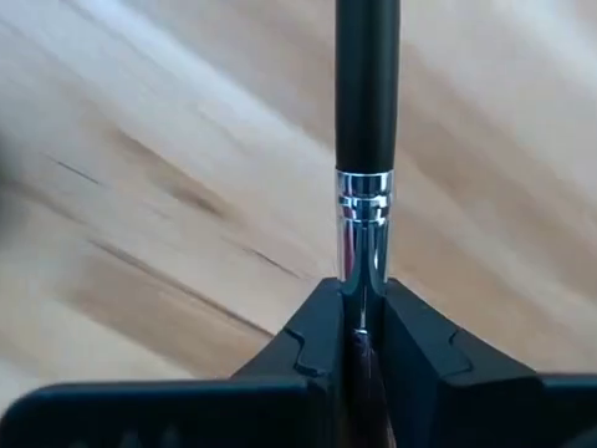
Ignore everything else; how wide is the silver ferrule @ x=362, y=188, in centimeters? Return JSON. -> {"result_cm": 1.1}
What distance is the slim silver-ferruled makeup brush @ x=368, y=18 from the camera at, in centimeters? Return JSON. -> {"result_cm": 7.8}
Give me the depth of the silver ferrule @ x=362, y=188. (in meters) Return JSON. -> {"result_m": 0.088}
